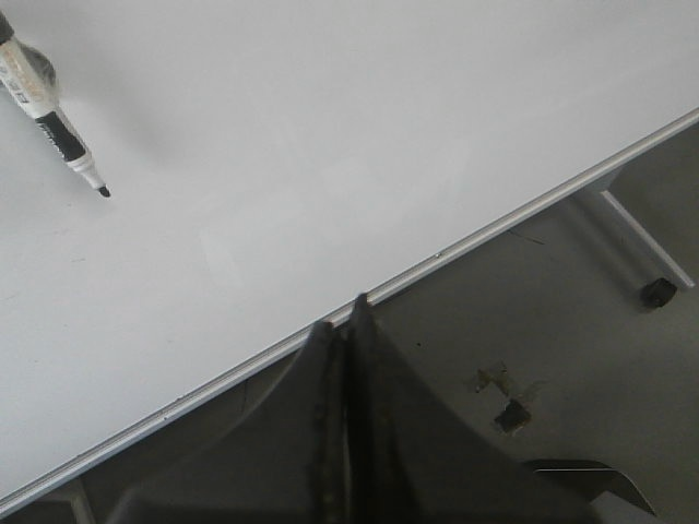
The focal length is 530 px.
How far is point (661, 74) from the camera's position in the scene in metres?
0.53

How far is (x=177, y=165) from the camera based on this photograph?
35.7cm

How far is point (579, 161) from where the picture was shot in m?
0.54

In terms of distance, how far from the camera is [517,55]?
440 millimetres

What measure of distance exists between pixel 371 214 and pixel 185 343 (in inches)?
7.23

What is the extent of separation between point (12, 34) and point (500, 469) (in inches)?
12.02

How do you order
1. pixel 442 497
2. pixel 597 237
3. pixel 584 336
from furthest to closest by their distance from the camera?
pixel 597 237 → pixel 584 336 → pixel 442 497

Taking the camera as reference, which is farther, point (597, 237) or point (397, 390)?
point (597, 237)

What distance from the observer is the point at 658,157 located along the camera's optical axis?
1385 mm

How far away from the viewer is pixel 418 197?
466 mm

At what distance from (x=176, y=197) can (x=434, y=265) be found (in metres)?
0.25

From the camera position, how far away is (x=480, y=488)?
0.06 meters

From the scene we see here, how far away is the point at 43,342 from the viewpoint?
0.37m

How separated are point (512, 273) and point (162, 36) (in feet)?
3.54

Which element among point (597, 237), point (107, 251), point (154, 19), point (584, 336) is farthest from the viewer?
point (597, 237)

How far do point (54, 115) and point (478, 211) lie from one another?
1.175 feet

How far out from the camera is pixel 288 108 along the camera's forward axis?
0.37m

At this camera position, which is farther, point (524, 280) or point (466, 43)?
point (524, 280)

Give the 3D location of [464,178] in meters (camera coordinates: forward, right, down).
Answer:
(0.480, 0.102, -0.053)

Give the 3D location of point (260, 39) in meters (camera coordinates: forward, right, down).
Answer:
(0.344, -0.058, -0.127)

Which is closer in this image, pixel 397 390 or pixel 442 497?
pixel 442 497

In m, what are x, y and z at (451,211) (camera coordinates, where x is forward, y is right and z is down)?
(0.492, 0.093, -0.024)

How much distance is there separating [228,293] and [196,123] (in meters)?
0.14
